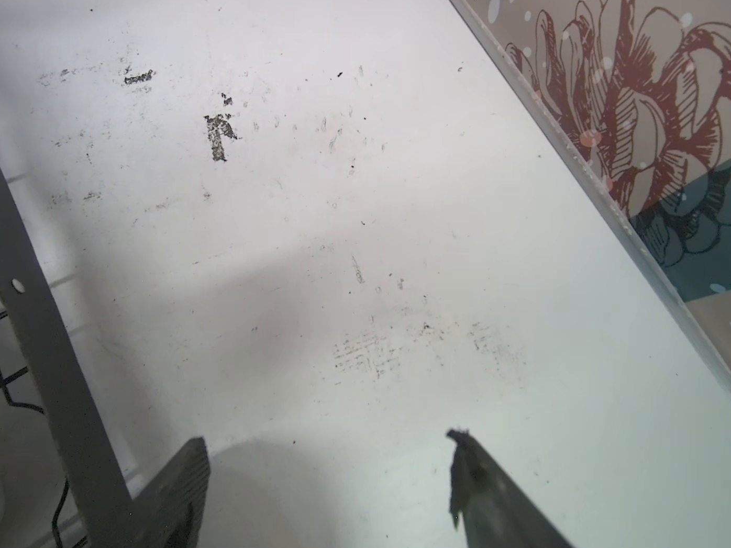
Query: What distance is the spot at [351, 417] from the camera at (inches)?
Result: 9.2 inches
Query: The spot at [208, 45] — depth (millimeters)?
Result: 311 millimeters
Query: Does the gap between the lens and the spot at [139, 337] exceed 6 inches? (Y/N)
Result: Y
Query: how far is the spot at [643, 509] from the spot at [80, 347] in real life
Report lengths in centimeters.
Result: 37.1 centimeters
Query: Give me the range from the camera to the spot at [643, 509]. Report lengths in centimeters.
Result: 24.9 centimeters
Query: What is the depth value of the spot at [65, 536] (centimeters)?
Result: 18.2 centimeters
